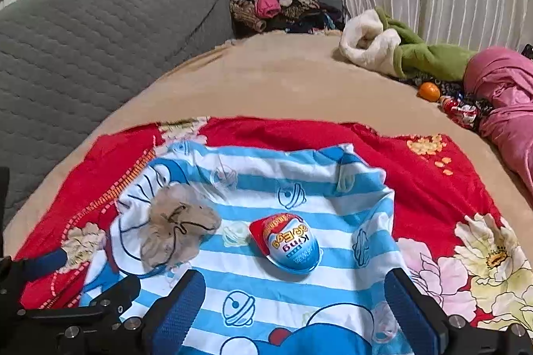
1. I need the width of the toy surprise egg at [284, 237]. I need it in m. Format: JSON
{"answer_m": 0.051}
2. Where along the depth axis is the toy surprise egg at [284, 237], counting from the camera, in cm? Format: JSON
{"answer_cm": 22.1}
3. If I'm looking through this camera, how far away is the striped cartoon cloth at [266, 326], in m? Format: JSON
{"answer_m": 0.208}
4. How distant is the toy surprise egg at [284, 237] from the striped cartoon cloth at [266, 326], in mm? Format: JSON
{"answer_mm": 88}
